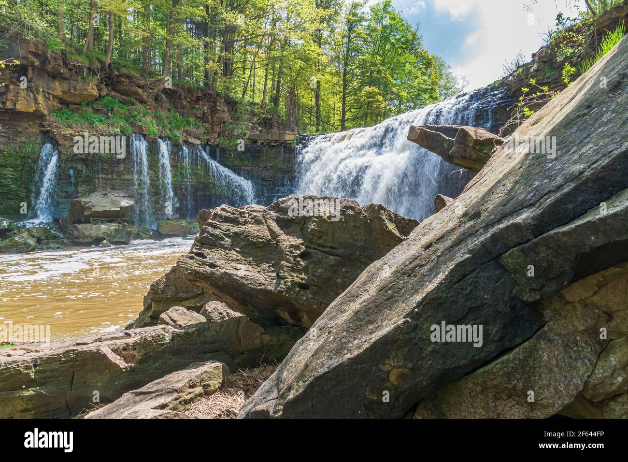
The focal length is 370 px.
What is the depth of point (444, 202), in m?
4.943
